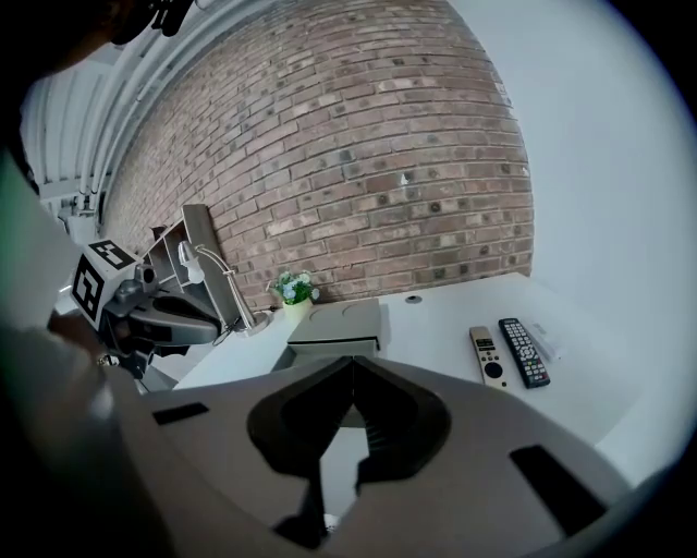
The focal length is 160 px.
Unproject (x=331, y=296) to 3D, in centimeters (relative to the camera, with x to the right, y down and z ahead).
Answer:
(-8.6, 7.7, 67.9)

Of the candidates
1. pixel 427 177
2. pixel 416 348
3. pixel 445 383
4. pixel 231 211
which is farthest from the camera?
pixel 231 211

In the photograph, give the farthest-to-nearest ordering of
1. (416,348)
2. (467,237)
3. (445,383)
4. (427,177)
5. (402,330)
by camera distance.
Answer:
(467,237), (427,177), (402,330), (416,348), (445,383)

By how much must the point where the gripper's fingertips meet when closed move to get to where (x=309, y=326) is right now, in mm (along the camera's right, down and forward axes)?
(-115, 85, 351)

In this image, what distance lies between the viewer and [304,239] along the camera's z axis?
0.608 m

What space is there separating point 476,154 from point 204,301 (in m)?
1.428

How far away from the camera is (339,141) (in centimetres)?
46.6

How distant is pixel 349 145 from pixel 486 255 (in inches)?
25.16

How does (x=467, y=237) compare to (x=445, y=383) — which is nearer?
(x=445, y=383)

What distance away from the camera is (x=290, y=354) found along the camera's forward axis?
0.395m

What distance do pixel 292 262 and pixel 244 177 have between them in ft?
1.360

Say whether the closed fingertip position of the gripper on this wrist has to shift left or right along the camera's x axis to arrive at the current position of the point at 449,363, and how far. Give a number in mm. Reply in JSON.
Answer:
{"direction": "right", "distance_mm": 206}

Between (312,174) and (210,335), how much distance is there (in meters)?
0.570

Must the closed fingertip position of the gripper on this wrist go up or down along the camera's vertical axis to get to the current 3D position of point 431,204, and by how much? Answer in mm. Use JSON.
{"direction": "up", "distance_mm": 305}

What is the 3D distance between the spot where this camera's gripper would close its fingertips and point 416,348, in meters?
0.315

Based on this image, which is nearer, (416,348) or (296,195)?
(416,348)

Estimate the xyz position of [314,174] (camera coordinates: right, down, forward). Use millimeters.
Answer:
(-134, -365, 519)

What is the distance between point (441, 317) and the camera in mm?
432

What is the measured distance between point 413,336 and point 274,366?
13.58 inches

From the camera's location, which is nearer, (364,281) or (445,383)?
(445,383)

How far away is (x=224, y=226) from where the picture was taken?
0.633 m

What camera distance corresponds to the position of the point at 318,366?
8.7 cm

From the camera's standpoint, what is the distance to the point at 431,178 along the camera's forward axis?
1.548 ft

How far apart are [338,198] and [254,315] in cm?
59.5

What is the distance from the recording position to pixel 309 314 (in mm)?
524

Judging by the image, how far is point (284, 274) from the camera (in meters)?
0.596

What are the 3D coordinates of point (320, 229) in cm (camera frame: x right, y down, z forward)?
(-11.6, -18.0, 58.6)
